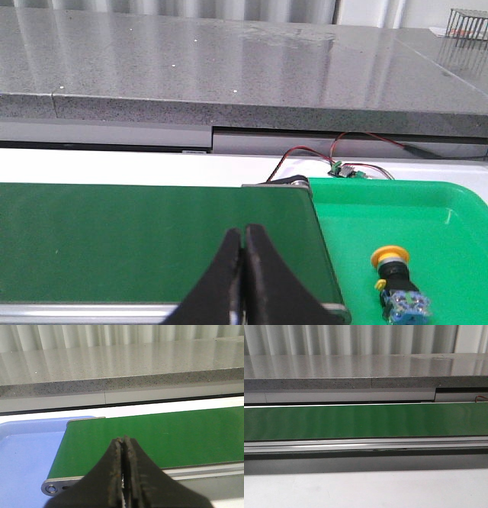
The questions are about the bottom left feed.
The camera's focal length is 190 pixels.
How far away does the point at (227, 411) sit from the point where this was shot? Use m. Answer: 0.371 m.
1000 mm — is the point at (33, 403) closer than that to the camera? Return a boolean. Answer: True
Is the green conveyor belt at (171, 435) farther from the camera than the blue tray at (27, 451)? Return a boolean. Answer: False
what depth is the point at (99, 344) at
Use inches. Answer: 41.7 in.
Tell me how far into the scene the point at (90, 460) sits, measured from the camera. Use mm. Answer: 277 mm.
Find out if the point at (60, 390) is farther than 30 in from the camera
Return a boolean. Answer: False
